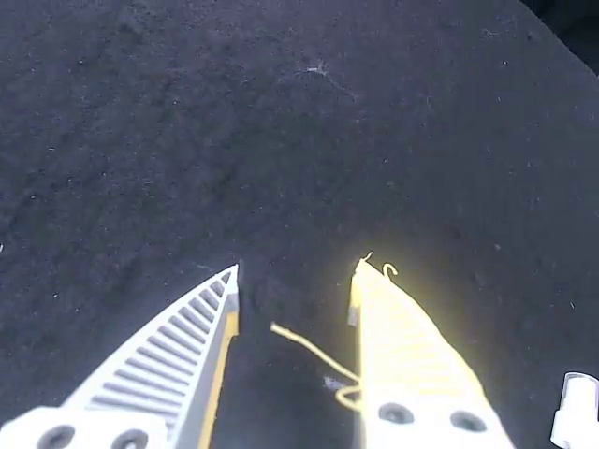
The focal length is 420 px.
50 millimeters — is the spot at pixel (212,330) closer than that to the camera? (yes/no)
no
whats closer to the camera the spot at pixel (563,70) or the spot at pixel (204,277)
the spot at pixel (204,277)
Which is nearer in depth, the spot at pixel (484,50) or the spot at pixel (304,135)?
the spot at pixel (304,135)
